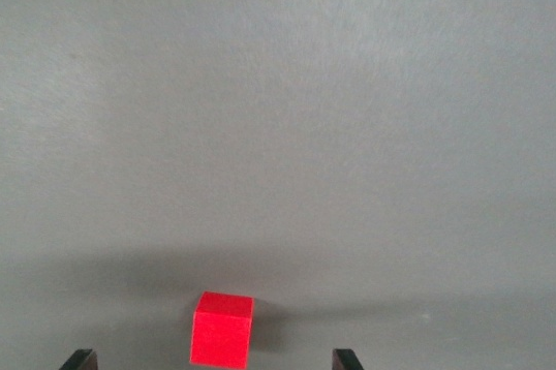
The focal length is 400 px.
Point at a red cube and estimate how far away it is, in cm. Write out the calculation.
Location: (222, 316)
Edges: (193, 327), (249, 333)
Apparent size = √((249 − 193)² + (333 − 327)²) = 56 px
Real size ≈ 3.2 cm
Distance from the camera = focal length × real size / apparent size = 400 × 3.2 / 56 = 22.9 cm
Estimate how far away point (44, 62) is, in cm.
25.3
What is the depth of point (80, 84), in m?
0.254
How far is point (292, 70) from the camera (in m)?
0.245
